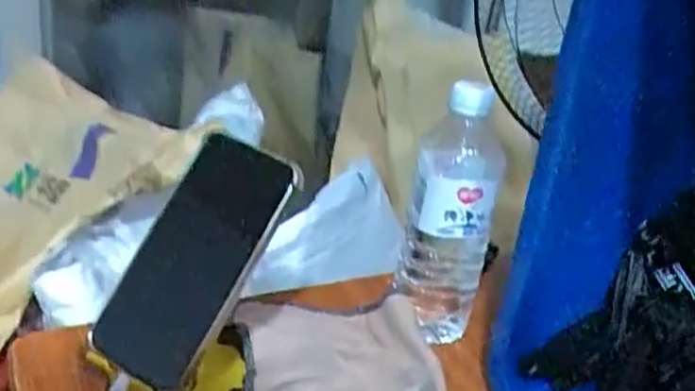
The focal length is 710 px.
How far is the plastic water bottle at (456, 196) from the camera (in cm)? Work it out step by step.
Edge pixels: (481, 83), (426, 340)
Physical size ≈ 21.3 cm
Apparent size = √((481 - 426)² + (340 - 83)²) = 263 px
Distance from the camera = focal length · physical size / apparent size = 710 · 21.3 / 263 = 57.5 cm
